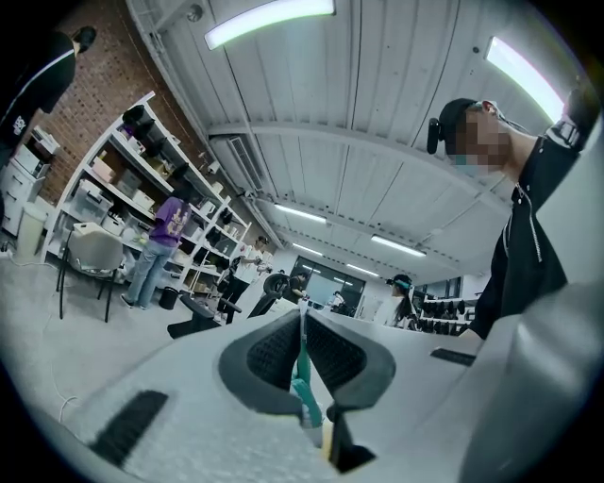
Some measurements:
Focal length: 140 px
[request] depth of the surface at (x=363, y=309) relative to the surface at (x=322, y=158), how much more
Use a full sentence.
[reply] The surface at (x=363, y=309) is farther from the camera than the surface at (x=322, y=158) by 2.57 m.
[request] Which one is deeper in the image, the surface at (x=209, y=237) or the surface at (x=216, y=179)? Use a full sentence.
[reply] Of the two, the surface at (x=216, y=179) and the surface at (x=209, y=237), the farther is the surface at (x=216, y=179).
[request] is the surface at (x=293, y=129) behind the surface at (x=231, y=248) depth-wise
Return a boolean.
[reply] false
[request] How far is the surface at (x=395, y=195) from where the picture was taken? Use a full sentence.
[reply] The distance from the camera to the surface at (x=395, y=195) is 2.05 m.
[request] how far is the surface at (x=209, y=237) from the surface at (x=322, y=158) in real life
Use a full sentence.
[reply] Between the surface at (x=322, y=158) and the surface at (x=209, y=237), the distance is 2.37 m.
